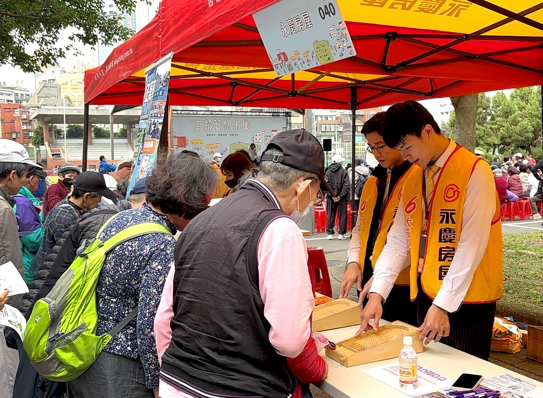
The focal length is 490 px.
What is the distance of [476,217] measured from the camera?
2031 mm

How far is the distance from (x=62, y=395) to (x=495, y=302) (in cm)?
209

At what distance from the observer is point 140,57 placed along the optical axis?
10.9ft

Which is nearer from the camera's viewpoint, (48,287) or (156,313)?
(156,313)

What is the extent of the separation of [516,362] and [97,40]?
409 inches

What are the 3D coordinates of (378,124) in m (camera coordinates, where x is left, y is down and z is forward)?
(-0.62, -0.44, 2.87)

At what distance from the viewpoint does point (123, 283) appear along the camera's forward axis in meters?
1.85

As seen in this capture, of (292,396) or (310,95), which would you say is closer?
(292,396)

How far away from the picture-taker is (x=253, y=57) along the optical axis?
3475mm

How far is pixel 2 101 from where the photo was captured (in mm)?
58344

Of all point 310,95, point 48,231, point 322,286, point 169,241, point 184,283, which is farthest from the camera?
point 310,95

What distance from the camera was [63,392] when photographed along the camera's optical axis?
239cm

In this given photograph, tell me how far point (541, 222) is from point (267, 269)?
44.7 ft

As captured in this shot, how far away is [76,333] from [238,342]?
2.66 ft

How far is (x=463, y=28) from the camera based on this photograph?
311 cm

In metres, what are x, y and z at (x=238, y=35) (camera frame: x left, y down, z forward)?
(0.22, -1.09, 3.27)

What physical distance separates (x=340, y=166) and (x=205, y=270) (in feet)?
32.4

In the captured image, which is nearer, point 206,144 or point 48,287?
point 48,287

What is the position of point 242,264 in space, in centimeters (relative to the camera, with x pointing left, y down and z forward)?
(8, 18, 137)

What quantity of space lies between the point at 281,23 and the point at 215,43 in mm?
1319

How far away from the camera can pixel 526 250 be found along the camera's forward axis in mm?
8633

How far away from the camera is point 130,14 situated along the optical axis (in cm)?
1080

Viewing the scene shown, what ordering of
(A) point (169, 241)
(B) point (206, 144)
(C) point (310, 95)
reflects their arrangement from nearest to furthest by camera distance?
(A) point (169, 241), (C) point (310, 95), (B) point (206, 144)
